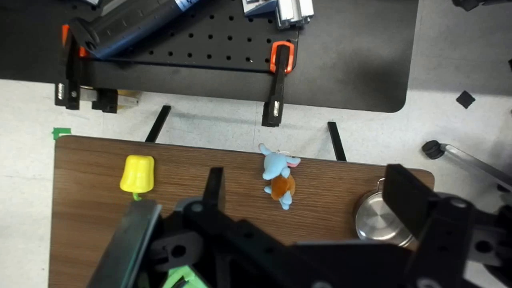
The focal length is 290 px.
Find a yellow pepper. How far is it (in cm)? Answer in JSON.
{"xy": [137, 174], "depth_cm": 46.2}
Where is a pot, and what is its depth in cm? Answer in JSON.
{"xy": [378, 220], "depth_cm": 49.4}
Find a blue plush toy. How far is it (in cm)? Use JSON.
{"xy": [278, 170], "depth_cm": 47.0}
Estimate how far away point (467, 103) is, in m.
1.261
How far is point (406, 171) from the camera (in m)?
0.151
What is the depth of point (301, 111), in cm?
126.1
